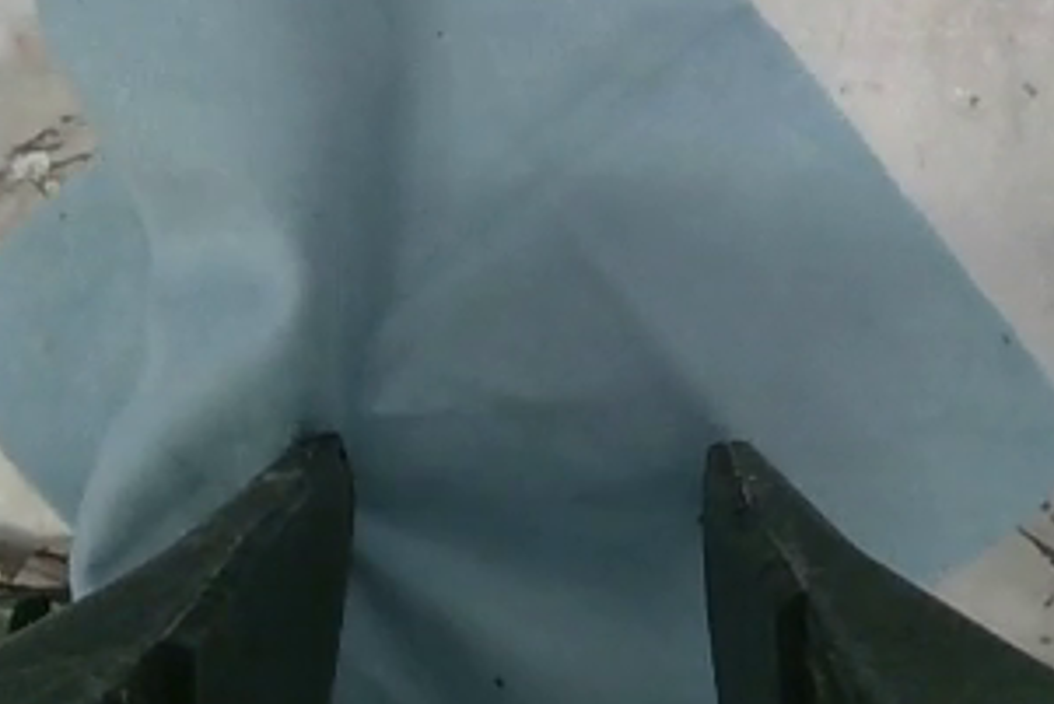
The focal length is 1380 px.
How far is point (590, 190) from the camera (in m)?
0.144
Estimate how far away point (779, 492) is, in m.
0.125
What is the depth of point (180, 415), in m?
0.141
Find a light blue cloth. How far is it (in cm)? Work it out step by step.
Location: (467, 187)
Edges: (77, 532), (745, 5)
Size in pixels = √((745 − 77)² + (532 − 5)²) = 851 px
Physical size ≈ 9.0 cm
Depth = focal length × physical size / size in pixels = 1380 × 9.0 / 851 = 14.6 cm
